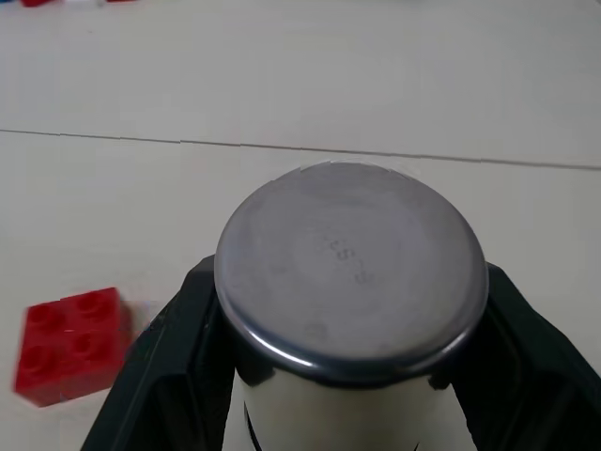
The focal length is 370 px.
**Question:** Could you estimate how far the silver cup at 352,264 is from the camera (centimeters)? Return JSON.
**Answer:** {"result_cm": 6.2}

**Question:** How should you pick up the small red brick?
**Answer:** Grip it gently by two opposite sides

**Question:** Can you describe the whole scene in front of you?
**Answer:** A round object with a smooth, silvery metal top fills the middle of the view, between dark gripper fingers. A red toy brick with studs lies on the pale surface to the left, and a thin dark seam runs across that surface. A few small colored pieces are partly visible at the top left edge.

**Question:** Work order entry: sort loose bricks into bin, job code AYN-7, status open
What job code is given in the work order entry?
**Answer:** AYN-7

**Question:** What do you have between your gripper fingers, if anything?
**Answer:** A round, metal-topped object

**Question:** I'd like the distance from the camera to the surface at 374,210. Give it in centimeters. Return JSON.
**Answer:** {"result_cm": 6.9}

